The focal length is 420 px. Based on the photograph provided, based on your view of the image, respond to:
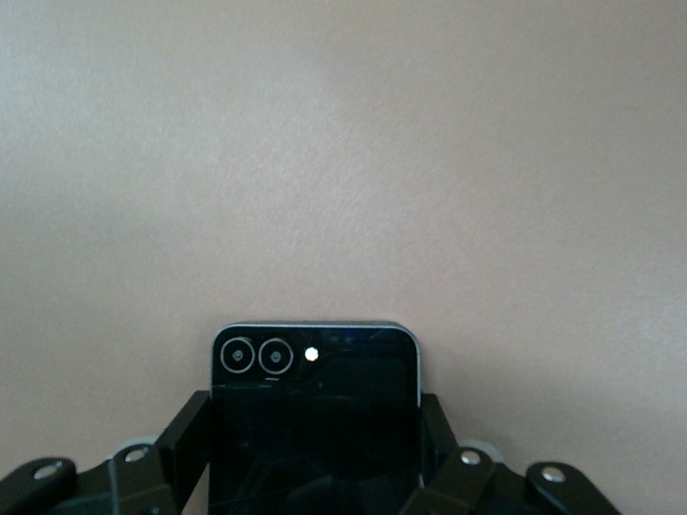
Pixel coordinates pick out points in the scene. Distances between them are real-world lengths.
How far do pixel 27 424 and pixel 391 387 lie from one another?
142mm

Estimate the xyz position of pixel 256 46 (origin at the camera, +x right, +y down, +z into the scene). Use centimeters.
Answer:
(-3.7, -8.7, 16.9)

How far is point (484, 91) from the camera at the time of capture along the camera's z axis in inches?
6.37

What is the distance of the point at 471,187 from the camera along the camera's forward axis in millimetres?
159

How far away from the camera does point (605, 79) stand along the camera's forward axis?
159mm

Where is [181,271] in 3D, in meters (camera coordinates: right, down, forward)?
(-0.064, 0.005, 0.162)

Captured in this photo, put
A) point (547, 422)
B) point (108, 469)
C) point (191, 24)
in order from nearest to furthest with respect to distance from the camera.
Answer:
1. point (108, 469)
2. point (547, 422)
3. point (191, 24)

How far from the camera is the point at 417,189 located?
0.160 meters

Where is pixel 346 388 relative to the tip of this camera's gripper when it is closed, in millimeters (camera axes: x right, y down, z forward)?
(11, -15, -19)

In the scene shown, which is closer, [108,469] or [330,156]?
[108,469]

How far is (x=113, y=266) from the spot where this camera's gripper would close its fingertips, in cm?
10.0

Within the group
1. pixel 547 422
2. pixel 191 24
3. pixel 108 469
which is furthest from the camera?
pixel 191 24

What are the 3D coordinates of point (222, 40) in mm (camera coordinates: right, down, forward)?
(-51, -90, 170)

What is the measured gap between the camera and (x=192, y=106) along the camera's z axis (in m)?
0.168

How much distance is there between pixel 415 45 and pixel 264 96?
0.064 metres

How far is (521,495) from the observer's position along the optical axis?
10.2 centimetres

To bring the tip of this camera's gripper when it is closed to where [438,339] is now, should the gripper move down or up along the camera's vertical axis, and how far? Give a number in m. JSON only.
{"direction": "up", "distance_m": 0.030}

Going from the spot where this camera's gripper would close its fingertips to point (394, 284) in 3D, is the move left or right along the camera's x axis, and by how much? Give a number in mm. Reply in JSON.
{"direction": "right", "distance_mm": 29}

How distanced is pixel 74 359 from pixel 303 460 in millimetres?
98

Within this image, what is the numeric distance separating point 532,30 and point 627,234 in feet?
0.287

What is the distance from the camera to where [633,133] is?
157 mm

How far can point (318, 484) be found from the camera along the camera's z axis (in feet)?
0.466

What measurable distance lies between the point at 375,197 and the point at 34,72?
0.503 feet

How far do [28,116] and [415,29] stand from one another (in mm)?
164

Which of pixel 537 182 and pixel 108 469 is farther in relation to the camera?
pixel 537 182

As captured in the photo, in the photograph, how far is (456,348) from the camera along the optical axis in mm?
155
